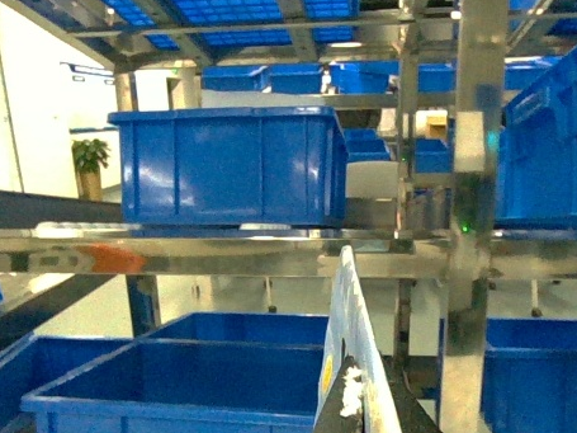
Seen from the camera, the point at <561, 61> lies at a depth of 21 inches.
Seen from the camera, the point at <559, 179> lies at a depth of 20 inches.
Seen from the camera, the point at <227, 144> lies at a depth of 31 inches.
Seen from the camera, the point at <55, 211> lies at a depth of 37 inches.
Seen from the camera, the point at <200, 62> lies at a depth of 45 inches.
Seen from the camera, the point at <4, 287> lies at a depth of 40 inches.
